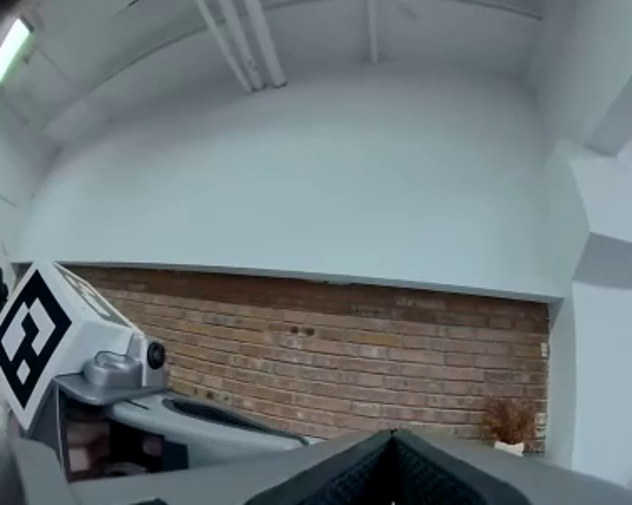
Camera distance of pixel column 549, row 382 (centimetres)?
65.7

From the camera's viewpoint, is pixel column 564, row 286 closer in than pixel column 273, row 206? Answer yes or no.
Yes

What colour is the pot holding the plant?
White

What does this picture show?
It shows a wide-angle view from a gripper-mounted camera of a room with a tall pale wall above a section of exposed brick.

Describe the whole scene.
The camera looks across a room whose far wall is plain and pale at the top and brick at the bottom, with pipes or beams along the ceiling. On the left is a white block with a black-and-white square marker, attached to grey equipment, and dark gripper parts fill the bottom edge. A dried-looking reddish-brown plant in a white pot stands near the bricks on the right.

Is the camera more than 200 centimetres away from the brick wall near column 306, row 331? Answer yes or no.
No

